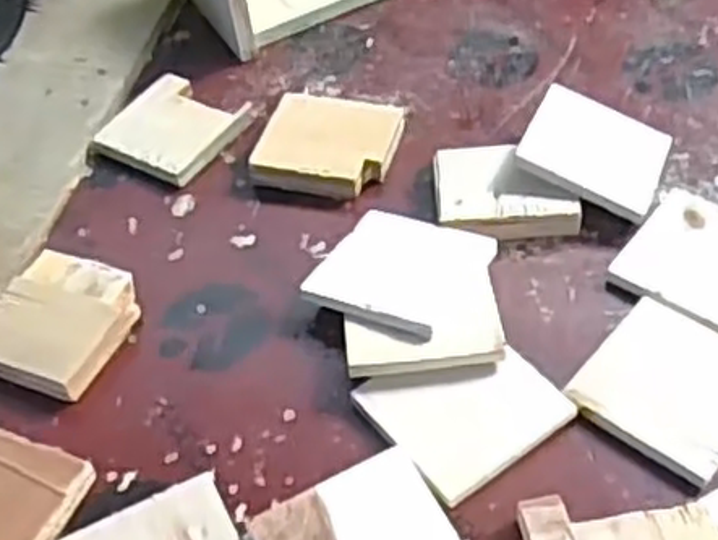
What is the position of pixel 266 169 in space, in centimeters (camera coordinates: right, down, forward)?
(-6.3, -6.9, 71.7)

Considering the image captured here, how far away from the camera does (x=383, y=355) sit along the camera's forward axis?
1.958ft

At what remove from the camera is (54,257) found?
2.208ft

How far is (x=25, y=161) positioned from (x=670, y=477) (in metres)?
0.487

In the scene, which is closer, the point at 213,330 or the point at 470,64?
the point at 213,330

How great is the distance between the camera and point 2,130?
0.776 metres

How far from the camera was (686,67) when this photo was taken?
76.8cm

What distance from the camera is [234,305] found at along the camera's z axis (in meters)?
0.655

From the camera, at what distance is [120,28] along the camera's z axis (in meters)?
0.842

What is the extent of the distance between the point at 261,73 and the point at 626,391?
38.1 centimetres

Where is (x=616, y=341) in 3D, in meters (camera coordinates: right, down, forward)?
(0.148, 0.041, 0.606)

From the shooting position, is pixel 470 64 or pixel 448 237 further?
pixel 470 64

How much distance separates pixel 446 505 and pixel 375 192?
0.242 m

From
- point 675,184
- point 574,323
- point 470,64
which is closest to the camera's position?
point 574,323

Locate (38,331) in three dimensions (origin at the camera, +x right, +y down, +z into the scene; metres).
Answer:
(-0.193, 0.037, 0.630)

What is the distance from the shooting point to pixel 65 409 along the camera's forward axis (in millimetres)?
611

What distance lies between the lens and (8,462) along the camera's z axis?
569 mm

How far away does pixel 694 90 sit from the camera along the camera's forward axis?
0.753 meters

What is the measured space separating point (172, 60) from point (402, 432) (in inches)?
15.68

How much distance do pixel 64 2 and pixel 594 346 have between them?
0.540 meters

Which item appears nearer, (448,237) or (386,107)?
(448,237)

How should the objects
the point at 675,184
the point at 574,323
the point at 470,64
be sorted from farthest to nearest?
the point at 470,64
the point at 675,184
the point at 574,323

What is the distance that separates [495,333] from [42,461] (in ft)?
0.847
